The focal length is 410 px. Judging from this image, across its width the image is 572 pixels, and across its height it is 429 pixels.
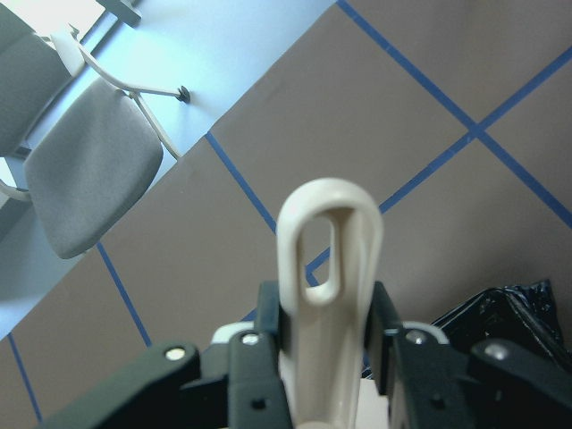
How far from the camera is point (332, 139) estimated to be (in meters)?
0.500

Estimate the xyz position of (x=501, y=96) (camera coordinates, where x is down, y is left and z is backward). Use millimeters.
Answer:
(-122, -222, -432)

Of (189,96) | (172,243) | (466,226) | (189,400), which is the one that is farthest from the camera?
(189,96)

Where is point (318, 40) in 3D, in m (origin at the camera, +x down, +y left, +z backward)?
(-0.224, -0.037, -0.536)

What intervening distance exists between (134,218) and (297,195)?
54.0 cm

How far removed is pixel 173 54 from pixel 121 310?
4.430 feet

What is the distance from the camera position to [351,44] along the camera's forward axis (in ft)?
1.689

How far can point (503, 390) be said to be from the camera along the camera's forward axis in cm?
9.6

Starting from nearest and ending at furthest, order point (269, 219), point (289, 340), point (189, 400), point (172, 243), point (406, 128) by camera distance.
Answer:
1. point (189, 400)
2. point (289, 340)
3. point (406, 128)
4. point (269, 219)
5. point (172, 243)

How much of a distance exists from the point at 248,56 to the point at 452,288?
1308 millimetres

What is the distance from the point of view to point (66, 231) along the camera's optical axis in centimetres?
108.5

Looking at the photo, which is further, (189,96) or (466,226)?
(189,96)

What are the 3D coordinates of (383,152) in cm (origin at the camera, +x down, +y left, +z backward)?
(-7.0, -10.7, -47.1)

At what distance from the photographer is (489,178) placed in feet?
1.382

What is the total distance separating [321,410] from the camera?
0.160 meters

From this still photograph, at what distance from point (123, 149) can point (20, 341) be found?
20.89 inches

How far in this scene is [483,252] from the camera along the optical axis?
41.0 cm

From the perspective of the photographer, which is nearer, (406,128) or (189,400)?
(189,400)

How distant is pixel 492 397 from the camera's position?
9.9 cm

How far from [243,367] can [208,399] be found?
15 millimetres

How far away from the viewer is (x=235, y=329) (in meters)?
0.120

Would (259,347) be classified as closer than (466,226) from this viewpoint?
Yes

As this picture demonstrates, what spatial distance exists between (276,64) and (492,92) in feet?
0.887
